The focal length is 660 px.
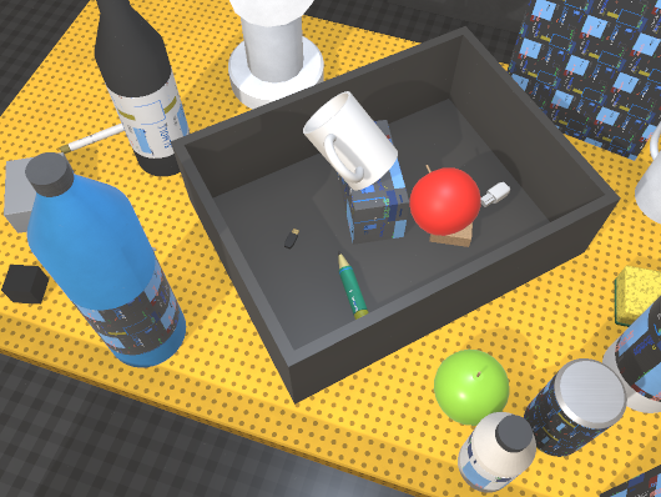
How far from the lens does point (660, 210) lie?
81.5 cm

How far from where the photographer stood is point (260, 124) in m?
0.778

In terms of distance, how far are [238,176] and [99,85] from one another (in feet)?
0.914

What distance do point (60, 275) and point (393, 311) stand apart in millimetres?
301

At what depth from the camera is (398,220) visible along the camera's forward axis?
2.565 ft

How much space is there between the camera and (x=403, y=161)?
0.877 meters

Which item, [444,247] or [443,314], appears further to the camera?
[444,247]

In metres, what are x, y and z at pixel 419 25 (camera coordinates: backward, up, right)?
(-1.983, 0.673, 0.270)

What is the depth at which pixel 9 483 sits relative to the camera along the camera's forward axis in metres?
1.336

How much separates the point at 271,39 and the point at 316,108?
0.114 metres

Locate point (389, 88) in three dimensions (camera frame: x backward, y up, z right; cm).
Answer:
(-84.5, 20.6, 7.6)

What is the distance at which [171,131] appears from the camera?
2.643ft

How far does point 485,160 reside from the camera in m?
0.878

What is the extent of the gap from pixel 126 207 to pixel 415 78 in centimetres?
45.0

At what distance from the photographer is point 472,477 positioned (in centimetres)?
65.2

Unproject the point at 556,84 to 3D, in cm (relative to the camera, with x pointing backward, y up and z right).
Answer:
(-84.3, 21.1, 29.1)

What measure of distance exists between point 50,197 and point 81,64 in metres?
0.545

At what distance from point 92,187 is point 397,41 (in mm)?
606

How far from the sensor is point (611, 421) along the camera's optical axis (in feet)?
1.929
